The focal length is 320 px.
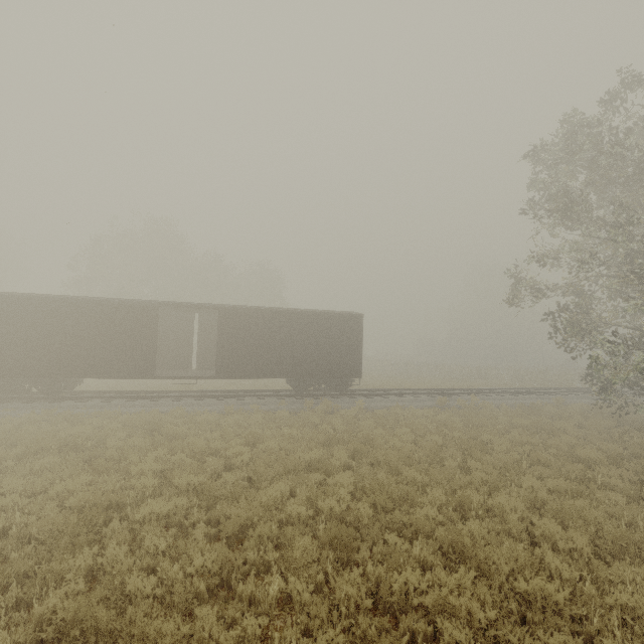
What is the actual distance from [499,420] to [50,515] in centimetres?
1621

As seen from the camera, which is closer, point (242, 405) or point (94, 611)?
point (94, 611)

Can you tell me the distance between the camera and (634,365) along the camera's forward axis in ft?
33.1

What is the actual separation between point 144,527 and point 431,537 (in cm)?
528

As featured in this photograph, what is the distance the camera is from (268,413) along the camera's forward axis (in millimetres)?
14859

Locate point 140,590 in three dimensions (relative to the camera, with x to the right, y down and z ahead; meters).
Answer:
(-2.64, 3.89, 4.67)

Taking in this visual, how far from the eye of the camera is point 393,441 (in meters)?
10.8

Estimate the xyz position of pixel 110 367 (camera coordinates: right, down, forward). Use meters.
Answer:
(-9.90, 2.14, 15.05)

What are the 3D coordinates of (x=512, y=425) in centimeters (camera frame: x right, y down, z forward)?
(869, 470, 1467)

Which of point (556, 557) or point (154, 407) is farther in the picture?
point (154, 407)

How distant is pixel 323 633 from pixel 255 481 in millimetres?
4731

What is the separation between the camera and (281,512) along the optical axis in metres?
6.70

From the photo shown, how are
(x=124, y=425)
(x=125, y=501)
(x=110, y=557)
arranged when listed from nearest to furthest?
(x=110, y=557), (x=125, y=501), (x=124, y=425)

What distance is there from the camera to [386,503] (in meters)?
6.73

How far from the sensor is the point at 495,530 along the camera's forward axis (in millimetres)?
6348

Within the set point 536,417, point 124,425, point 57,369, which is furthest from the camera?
point 536,417

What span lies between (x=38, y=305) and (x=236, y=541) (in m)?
14.7

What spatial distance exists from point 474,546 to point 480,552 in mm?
213

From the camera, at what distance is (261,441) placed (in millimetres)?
10977

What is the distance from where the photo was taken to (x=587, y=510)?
6.66m

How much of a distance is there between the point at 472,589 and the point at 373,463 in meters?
5.25

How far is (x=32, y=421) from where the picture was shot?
12.4 metres

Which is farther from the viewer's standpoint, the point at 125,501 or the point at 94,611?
the point at 125,501
